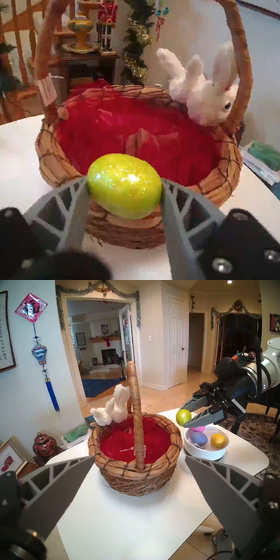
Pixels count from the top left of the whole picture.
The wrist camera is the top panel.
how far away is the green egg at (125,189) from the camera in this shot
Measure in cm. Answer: Looks like 9.3 centimeters.
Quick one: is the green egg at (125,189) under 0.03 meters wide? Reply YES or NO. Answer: NO
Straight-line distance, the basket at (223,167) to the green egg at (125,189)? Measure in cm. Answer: approx 13.9 centimeters
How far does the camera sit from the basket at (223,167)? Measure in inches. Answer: Close to 7.3 inches.
